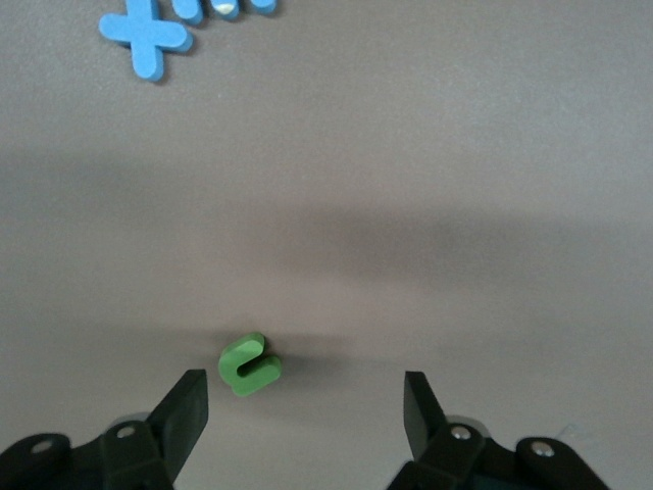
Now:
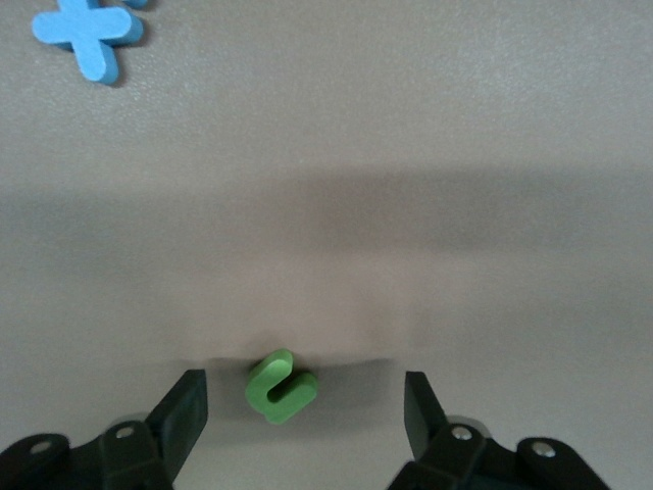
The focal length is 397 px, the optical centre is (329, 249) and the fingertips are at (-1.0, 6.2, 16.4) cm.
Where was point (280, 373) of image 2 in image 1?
[252, 352]
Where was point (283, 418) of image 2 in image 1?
[248, 391]
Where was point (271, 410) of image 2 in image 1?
[238, 383]
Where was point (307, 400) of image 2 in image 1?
[272, 379]
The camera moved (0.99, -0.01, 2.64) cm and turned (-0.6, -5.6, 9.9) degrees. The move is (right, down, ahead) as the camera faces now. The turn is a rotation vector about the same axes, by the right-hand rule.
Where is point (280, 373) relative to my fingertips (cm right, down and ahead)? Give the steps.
Match in image 1: (252, 352)
Lens distortion: small
With the camera's turn undone = (252, 352) rotated by (0.6, 5.6, -9.9) degrees = (310, 355)
Parallax in x = 310 - 280 = 30 px
Pixels from centre = 310 - 329 = -19 px
Depth = (focal length * move right - pixels from centre * move ahead) / parallax = (397 * 0.99 - (-19) * 2.64) / 30 = (393.03 - (-50.16)) / 30 = 443.19 / 30 = 14.8 cm
Right of the camera = (x - centre x) * depth / focal length = (280 - 329) * 14.8 / 397 = -1.8 cm
Down from the camera = (y - centre y) * depth / focal length = (373 - 249) * 14.8 / 397 = 4.6 cm
Offset = (right, down, depth) - fingertips = (-1.8, 4.6, 14.8) - (-1.0, 6.2, 16.4) = (-0.8, -1.6, -1.6) cm
Between the fingers? maybe
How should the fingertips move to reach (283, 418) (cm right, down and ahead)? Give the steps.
Match in image 1: (248, 391)
Lens distortion: small
With the camera's turn undone = (248, 391) rotated by (0.6, 5.6, -9.9) degrees = (312, 393)
Parallax in x = 312 - 283 = 29 px
Pixels from centre = 312 - 329 = -17 px
Depth = (focal length * move right - pixels from centre * move ahead) / parallax = (397 * 0.99 - (-17) * 2.64) / 29 = (393.03 - (-44.88)) / 29 = 437.91 / 29 = 15.1 cm
Right of the camera = (x - centre x) * depth / focal length = (283 - 329) * 15.1 / 397 = -1.7 cm
Down from the camera = (y - centre y) * depth / focal length = (418 - 249) * 15.1 / 397 = 6.4 cm
Offset = (right, down, depth) - fingertips = (-1.7, 6.4, 15.1) - (-1.0, 6.2, 16.4) = (-0.7, 0.2, -1.3) cm
Between the fingers? yes
